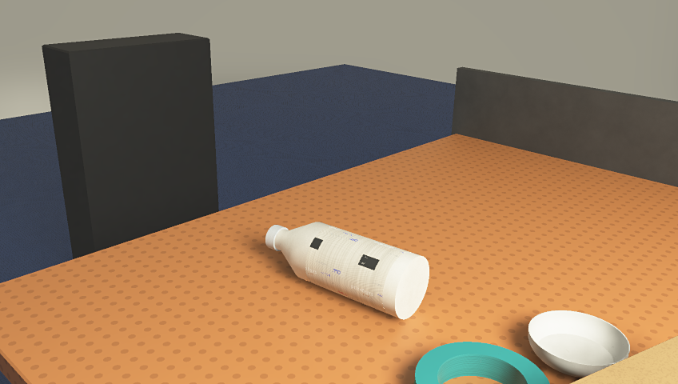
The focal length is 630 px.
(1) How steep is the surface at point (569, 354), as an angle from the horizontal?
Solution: roughly 0 deg
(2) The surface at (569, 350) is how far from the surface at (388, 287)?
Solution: roughly 18.3 cm
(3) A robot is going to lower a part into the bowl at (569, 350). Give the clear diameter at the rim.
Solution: roughly 8.9 cm
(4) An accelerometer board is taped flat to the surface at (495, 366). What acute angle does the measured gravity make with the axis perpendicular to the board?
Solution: roughly 90 deg
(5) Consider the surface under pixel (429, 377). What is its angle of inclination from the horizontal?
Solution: roughly 0 deg
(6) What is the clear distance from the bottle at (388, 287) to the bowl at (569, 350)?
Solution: roughly 11.7 cm
